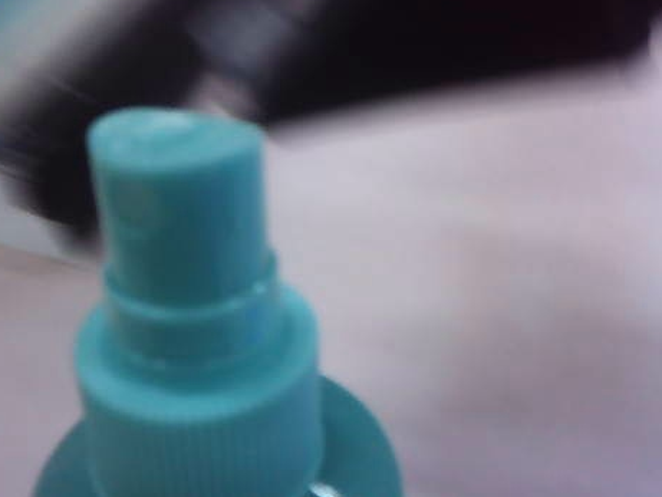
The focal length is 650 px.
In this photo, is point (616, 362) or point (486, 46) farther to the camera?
point (616, 362)

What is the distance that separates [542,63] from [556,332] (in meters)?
0.139

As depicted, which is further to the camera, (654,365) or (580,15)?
(654,365)

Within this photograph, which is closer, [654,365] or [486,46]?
[486,46]

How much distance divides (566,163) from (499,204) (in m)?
0.047

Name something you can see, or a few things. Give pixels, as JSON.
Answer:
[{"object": "sprayer", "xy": [206, 400]}]

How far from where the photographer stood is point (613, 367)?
0.247 metres

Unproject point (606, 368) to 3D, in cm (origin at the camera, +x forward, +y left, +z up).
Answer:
(24.7, -10.1, -4.4)

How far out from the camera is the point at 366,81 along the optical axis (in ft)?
0.509

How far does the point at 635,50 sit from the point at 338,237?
0.168 meters

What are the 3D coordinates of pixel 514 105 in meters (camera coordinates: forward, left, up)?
(0.359, -0.098, 0.076)

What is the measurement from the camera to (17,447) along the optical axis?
0.739 ft

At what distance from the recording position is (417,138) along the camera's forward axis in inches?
13.44

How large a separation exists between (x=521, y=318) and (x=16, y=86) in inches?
8.87

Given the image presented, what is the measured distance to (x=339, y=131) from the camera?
1.136 ft

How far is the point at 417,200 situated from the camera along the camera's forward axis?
1.016 feet

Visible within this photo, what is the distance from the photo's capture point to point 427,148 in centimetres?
33.6

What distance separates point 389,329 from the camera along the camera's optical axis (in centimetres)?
25.9
